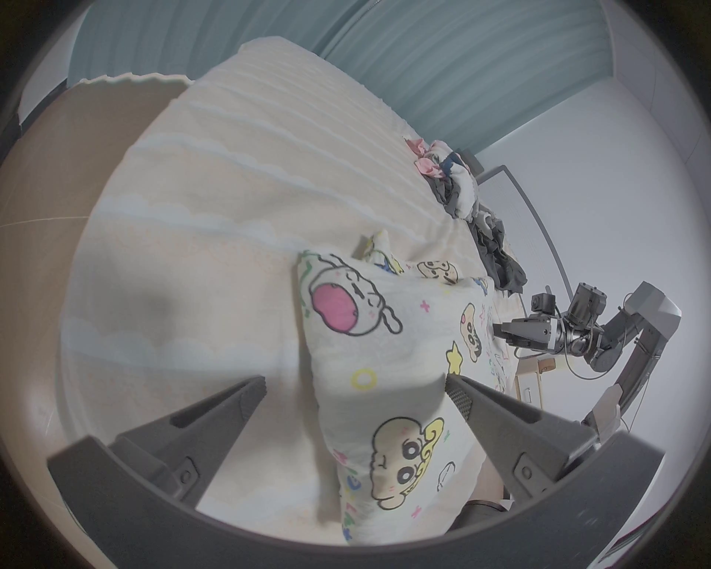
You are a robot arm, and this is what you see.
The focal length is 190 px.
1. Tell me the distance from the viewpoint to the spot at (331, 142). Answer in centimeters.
24 cm
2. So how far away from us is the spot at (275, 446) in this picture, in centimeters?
7 cm
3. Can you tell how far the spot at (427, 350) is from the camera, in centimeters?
9 cm
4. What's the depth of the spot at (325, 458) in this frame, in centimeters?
8 cm
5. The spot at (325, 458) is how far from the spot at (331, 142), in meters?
0.34 m
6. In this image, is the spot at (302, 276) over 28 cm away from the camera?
no
